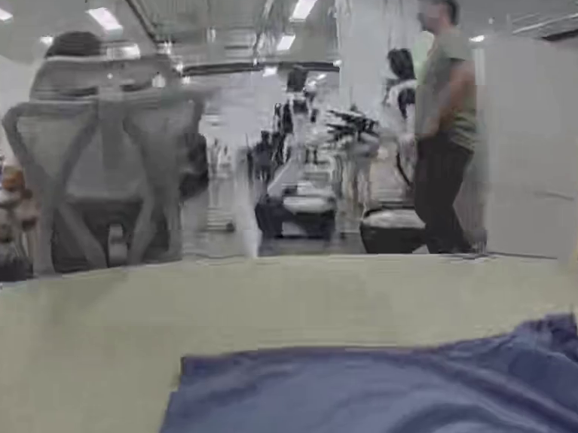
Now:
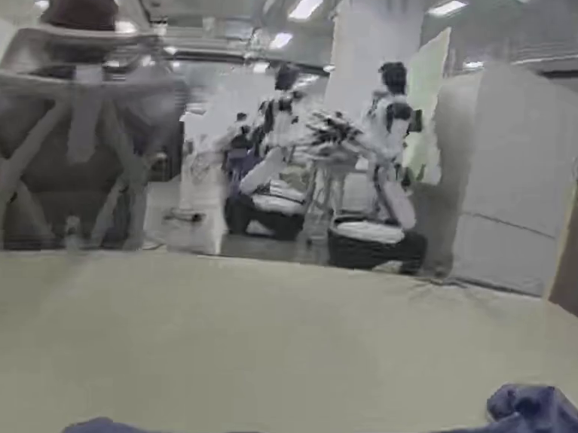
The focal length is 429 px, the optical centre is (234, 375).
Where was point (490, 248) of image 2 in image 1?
[517, 219]
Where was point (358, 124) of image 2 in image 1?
[373, 115]
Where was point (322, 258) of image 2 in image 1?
[356, 249]
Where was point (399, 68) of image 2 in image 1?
[404, 53]
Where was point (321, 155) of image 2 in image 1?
[342, 150]
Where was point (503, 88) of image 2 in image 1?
[507, 58]
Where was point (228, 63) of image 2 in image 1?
[238, 72]
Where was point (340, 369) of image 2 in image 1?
[379, 341]
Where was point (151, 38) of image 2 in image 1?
[159, 57]
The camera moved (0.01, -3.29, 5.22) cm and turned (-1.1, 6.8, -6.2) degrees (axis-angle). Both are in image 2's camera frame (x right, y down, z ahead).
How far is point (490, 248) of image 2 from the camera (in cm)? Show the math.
Match in image 1: (517, 219)
Lens distortion: too large to triangulate
Estimated depth ≈ 277.1 cm
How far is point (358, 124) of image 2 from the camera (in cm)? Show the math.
Match in image 1: (373, 115)
Lens distortion: too large to triangulate
Estimated depth ≈ 236.3 cm
